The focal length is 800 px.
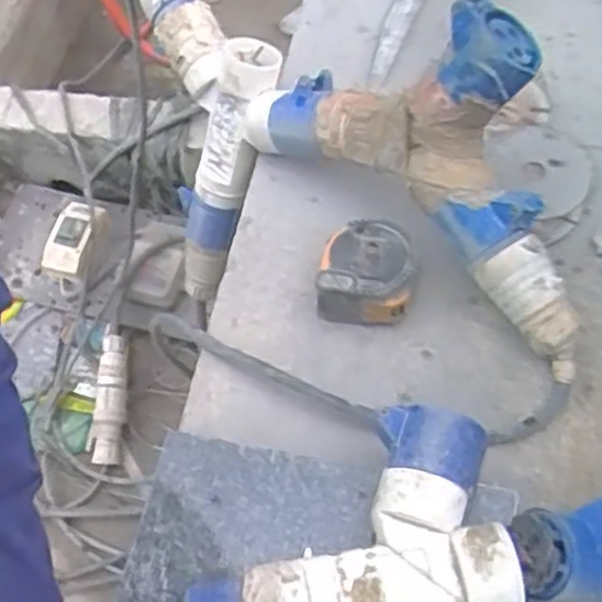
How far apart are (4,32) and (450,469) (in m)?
1.438

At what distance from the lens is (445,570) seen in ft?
1.371

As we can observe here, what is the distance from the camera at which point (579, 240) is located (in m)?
0.579

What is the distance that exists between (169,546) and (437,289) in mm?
256

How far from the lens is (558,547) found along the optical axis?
0.416 m

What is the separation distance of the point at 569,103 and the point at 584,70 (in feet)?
0.116

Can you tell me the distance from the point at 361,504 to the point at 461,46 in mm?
276

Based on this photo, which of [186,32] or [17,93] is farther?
[17,93]

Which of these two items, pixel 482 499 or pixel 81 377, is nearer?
pixel 482 499

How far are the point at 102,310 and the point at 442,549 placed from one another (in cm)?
104.9

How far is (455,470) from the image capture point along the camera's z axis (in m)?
0.434

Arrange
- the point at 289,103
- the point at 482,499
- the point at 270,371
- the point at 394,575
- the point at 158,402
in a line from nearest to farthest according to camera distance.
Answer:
the point at 394,575, the point at 482,499, the point at 270,371, the point at 289,103, the point at 158,402

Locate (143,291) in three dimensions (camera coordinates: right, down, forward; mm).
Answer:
(-272, -16, 1373)

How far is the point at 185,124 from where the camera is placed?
1.340m

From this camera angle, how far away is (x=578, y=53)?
0.667 meters

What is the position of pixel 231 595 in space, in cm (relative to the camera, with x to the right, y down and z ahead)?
(-3.6, 15.4, 41.3)

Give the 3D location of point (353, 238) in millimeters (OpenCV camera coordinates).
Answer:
(36, -43, 564)

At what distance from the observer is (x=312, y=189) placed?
639 mm

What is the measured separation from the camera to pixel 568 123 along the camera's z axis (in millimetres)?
632

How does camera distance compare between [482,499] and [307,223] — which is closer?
[482,499]

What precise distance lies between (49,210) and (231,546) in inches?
44.44

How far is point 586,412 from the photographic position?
0.524 meters

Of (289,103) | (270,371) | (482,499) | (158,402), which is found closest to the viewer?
(482,499)
